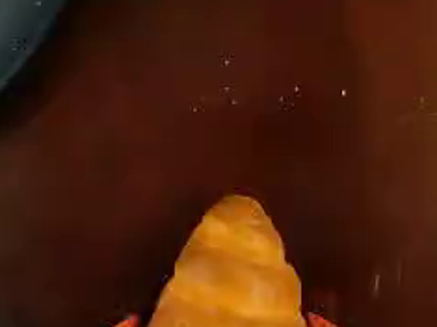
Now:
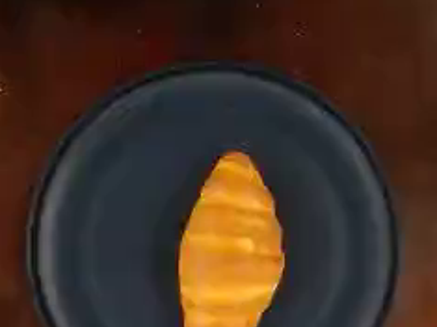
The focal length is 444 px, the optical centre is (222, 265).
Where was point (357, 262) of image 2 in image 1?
out of view
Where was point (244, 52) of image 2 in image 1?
out of view
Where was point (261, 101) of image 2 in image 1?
out of view
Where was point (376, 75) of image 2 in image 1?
out of view
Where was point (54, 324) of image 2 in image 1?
out of view
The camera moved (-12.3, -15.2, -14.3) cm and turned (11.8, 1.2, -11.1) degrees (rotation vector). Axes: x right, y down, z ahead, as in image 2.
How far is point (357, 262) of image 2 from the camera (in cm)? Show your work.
Match in image 1: out of view, so can't triangulate
Depth ~ 30.8 cm
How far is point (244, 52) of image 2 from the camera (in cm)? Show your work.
Match in image 1: out of view, so can't triangulate
Depth ~ 31.0 cm
